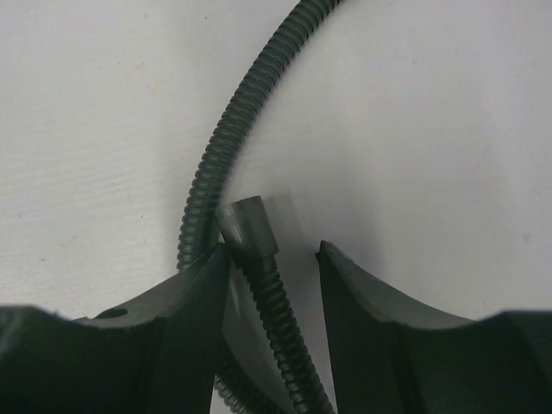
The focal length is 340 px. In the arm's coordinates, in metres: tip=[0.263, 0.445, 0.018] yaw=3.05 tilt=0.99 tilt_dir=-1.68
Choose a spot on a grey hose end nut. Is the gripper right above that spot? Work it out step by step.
Grey hose end nut: pixel (242, 220)
Where the gripper would land: (273, 251)
Error right in the image ~ -0.012 m
Error up in the image ~ 0.012 m
Image right, in the arm's axes = (cos(yaw), sin(yaw)) = (cos(3.05), sin(3.05)) = (-0.996, 0.091)
Image up, in the arm's axes = (-sin(yaw), cos(yaw)) = (-0.091, -0.996)
Move = error right * image right + error up * image up = -0.012 * (-0.996, 0.091) + 0.012 * (-0.091, -0.996) = (0.011, -0.013) m
Goal = tip + move = (0.263, 0.445) + (0.011, -0.013) = (0.274, 0.432) m
Distance to move = sqrt(0.011**2 + (-0.013)**2) = 0.017 m
Lined up (within 0.02 m)? 0.017 < 0.02, so yes
